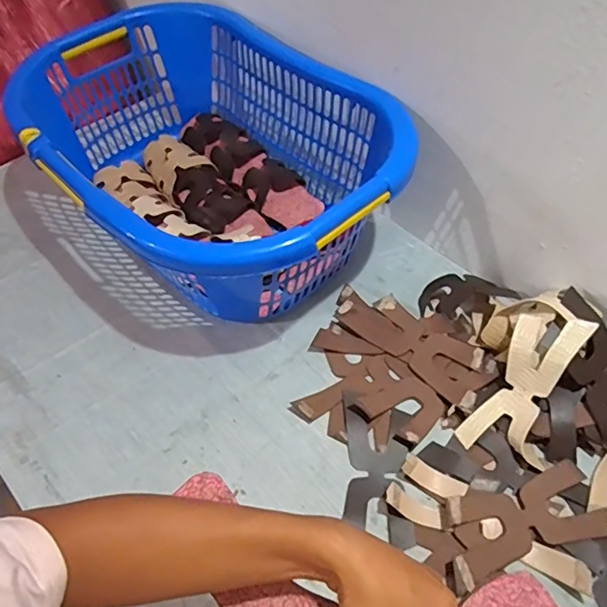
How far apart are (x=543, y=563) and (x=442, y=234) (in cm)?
47.6

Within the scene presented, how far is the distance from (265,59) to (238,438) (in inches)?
24.02

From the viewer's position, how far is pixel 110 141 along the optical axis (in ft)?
3.29

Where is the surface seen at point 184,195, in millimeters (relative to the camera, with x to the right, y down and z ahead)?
(-205, -185, 902)

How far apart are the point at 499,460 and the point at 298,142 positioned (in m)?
0.59

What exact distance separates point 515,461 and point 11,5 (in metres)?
1.22

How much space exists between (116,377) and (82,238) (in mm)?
300

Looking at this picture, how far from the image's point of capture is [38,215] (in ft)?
3.03

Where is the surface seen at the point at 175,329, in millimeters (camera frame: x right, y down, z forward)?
(-193, 39, 786)

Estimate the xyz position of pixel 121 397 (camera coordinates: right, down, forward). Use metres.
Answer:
(-0.250, 0.129, 0.712)

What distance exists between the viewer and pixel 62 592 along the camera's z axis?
328 millimetres

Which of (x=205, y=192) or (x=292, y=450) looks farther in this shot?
(x=205, y=192)

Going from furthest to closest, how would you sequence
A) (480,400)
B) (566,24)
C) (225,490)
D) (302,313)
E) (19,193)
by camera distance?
(19,193) → (302,313) → (480,400) → (566,24) → (225,490)

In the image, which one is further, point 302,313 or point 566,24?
point 302,313

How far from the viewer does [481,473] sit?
0.64 m

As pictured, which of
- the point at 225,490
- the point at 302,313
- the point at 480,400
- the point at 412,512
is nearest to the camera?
the point at 225,490

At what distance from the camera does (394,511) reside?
61.4cm

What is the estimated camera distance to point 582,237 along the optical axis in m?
0.65

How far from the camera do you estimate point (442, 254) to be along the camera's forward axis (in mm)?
859

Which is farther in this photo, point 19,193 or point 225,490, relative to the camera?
point 19,193

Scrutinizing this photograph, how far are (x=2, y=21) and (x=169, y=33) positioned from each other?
388mm

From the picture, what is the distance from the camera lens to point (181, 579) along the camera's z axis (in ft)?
1.13

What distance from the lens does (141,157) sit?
97.3 centimetres
